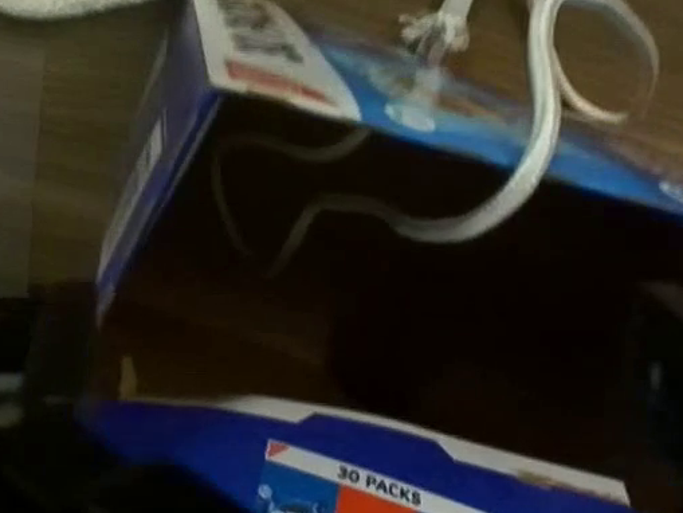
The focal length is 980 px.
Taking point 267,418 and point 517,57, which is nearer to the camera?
point 267,418

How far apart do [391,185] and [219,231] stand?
0.090m

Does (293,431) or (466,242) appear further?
(466,242)

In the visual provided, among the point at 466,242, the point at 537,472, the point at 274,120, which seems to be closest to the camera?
the point at 537,472

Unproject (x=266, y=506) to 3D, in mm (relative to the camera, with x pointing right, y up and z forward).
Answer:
(-26, -83, 335)

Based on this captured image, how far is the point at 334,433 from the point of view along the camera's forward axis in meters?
0.364

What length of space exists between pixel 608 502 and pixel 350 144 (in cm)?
19.3

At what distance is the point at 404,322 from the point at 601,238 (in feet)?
0.353

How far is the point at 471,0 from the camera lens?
19.04 inches

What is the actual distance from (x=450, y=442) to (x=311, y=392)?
0.501ft

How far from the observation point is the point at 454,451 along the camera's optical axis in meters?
0.380

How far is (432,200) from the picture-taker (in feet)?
1.679

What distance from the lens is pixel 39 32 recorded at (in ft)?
1.488

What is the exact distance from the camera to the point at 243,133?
1.598ft

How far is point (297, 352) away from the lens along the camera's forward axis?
53.1 centimetres

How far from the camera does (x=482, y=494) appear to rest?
1.205 ft

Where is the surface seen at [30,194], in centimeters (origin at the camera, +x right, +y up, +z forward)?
(-15.7, 3.1, 47.9)

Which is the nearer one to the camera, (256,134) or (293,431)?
(293,431)

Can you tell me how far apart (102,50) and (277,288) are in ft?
0.500

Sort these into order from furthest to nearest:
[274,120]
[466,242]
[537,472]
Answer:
[466,242] → [274,120] → [537,472]

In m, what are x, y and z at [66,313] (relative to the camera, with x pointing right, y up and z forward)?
(-0.039, -0.008, 0.139)

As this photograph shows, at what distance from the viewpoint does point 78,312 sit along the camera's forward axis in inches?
5.51

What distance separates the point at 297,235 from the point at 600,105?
16.4 cm
